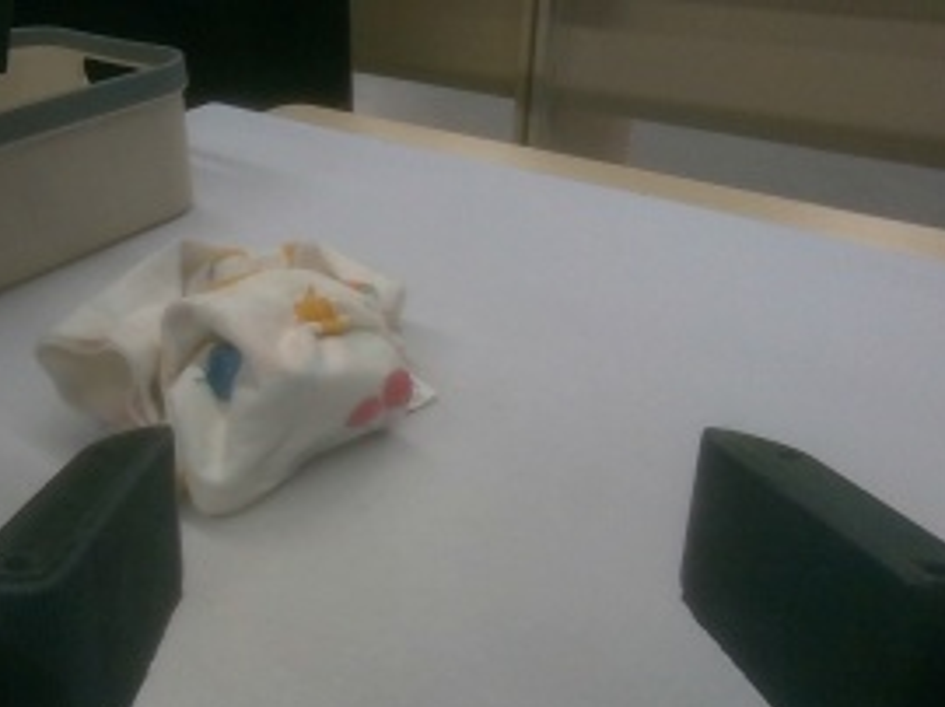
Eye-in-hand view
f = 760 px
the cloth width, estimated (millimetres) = 117
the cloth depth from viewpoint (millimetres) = 250
